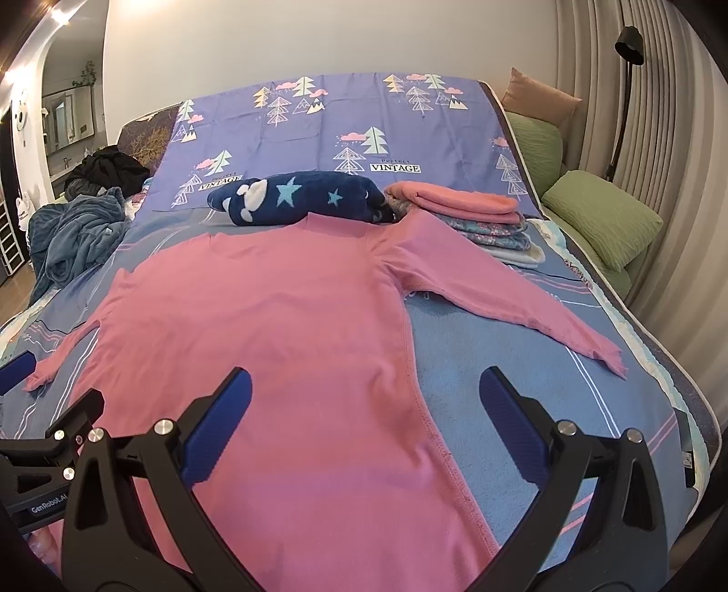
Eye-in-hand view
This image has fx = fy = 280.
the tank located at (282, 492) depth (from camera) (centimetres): can't see any tank
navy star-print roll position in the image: (300, 198)
